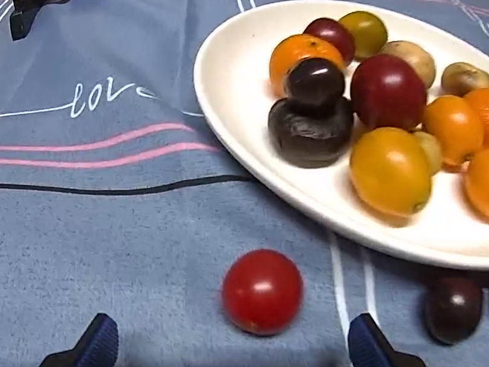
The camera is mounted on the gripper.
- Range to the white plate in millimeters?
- About 212 millimeters.
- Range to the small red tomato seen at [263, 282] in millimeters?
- About 126 millimeters.
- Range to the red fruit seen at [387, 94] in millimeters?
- About 156 millimeters.
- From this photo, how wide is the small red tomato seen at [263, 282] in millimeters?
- About 28 millimeters.
